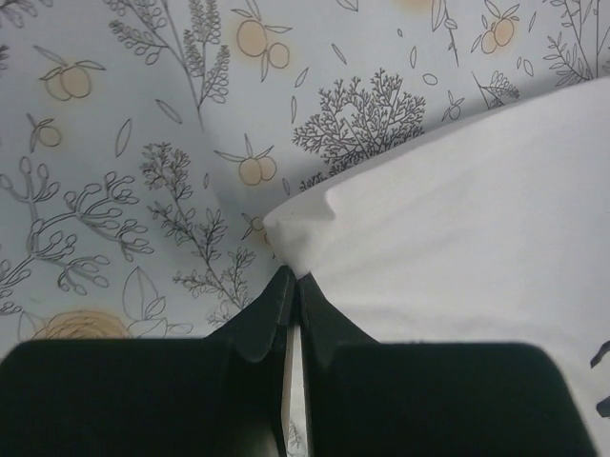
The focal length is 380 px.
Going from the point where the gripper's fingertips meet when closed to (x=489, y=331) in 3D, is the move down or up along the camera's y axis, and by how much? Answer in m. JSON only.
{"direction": "down", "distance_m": 0.039}

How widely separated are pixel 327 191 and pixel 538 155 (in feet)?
0.368

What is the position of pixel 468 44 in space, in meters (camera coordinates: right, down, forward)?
(0.070, -0.077, 0.152)

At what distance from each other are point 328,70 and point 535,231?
5.59 inches

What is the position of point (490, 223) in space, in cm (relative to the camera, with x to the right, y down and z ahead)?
(9.6, -0.4, 18.4)

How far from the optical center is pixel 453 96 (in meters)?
0.159

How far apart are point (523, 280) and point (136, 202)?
8.01 inches

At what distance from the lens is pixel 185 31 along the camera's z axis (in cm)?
12.3

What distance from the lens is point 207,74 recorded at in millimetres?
130

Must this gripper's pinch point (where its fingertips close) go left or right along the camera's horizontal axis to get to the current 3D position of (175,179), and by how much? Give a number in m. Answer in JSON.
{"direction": "left", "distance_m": 0.045}

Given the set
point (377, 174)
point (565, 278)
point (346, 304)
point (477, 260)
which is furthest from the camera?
point (565, 278)

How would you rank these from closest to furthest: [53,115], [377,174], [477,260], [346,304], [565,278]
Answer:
1. [53,115]
2. [377,174]
3. [346,304]
4. [477,260]
5. [565,278]

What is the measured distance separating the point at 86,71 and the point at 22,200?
0.050 meters

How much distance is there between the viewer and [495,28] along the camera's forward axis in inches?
6.00

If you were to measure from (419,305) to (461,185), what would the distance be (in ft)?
0.203

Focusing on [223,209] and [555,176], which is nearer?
[223,209]

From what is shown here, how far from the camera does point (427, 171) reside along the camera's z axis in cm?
15.6

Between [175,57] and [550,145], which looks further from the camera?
[550,145]

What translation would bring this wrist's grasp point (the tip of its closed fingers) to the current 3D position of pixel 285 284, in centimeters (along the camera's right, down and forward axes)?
(-0.2, -0.1, -2.9)

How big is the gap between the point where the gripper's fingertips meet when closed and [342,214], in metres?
0.031

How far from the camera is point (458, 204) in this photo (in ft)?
0.563

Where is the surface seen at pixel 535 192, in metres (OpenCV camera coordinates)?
(0.120, -0.020, 0.186)

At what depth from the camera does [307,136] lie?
14.9 centimetres

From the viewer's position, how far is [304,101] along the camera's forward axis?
0.143m

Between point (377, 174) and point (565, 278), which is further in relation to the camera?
point (565, 278)

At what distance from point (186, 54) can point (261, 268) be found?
8.9 cm

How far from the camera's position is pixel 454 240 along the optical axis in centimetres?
17.9
